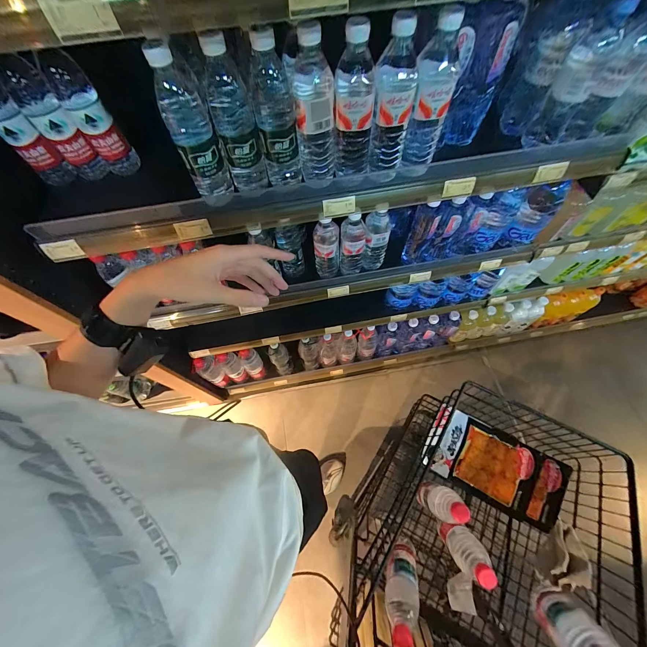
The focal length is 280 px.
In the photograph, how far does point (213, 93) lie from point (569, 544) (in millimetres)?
1141

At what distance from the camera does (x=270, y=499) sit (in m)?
0.400

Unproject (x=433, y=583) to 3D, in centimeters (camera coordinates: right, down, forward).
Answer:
(26.6, 62.5, 68.5)

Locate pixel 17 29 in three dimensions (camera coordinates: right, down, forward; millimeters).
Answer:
(-329, -317, 307)

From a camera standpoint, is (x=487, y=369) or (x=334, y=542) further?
(x=487, y=369)

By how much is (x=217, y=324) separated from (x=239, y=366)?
0.932 feet

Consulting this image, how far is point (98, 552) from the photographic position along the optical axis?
173 millimetres

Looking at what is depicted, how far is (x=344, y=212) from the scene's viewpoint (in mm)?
594

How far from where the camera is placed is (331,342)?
4.201ft

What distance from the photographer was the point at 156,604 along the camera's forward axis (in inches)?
6.98

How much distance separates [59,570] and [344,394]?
1435mm

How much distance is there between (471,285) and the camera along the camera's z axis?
1.024 meters

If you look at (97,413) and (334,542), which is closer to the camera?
(97,413)

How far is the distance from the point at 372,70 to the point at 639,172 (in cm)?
68.7

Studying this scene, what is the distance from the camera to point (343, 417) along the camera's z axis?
1495mm

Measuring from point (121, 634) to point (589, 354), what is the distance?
1.975 m

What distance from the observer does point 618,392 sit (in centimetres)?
143.0

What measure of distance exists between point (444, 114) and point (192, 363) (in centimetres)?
112.2

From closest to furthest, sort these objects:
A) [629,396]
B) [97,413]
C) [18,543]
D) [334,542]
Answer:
[18,543] → [97,413] → [334,542] → [629,396]

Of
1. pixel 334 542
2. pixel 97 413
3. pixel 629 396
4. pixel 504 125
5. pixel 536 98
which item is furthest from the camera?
pixel 629 396

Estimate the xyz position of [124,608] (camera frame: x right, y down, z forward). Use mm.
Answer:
(-114, 162, 162)

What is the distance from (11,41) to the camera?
1.035 feet

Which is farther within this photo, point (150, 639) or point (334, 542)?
point (334, 542)
